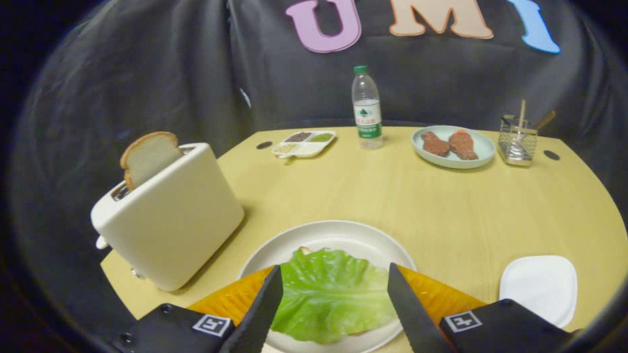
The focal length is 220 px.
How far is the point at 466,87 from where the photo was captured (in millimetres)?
579

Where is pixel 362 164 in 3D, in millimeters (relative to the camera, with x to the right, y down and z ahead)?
(109, -32, 492)

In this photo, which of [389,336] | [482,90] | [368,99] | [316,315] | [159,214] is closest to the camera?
[389,336]

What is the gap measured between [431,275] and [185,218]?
0.335 m

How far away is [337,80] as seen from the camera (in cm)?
80.5

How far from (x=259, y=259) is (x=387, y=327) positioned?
7.02 inches

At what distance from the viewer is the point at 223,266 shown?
29.2 centimetres

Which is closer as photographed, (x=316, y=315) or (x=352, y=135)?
(x=316, y=315)

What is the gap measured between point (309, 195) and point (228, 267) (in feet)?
0.710

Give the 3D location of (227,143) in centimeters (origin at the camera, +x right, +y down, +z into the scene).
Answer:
(-42.1, -18.7, 99.9)

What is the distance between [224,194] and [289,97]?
0.747 m

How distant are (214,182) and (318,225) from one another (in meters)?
0.175

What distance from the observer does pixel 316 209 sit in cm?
38.0

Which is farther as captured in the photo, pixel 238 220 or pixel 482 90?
pixel 482 90

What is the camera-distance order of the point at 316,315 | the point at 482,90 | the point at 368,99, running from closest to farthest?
the point at 316,315 < the point at 368,99 < the point at 482,90

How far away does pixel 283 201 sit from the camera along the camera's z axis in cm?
42.2

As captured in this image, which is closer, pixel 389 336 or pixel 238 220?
pixel 389 336

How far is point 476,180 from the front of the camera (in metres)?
0.350

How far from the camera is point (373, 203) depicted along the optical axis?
36.3 centimetres

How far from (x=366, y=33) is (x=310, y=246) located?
2.694ft

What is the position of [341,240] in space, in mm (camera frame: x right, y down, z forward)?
(35, 97, 279)

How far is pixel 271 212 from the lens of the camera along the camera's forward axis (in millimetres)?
396

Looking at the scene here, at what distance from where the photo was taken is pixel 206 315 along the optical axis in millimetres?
65
